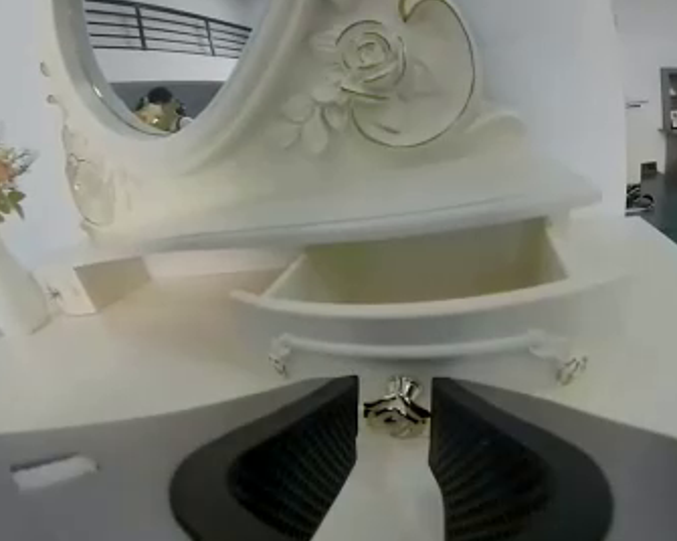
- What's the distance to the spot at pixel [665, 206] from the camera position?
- 152.0 centimetres
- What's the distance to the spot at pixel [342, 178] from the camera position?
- 29.0 centimetres
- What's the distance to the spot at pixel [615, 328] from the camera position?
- 13.6 centimetres
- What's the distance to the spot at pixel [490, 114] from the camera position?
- 21.5 centimetres
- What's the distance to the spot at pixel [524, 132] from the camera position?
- 21.5 centimetres
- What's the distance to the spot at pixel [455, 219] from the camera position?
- 14.2 centimetres
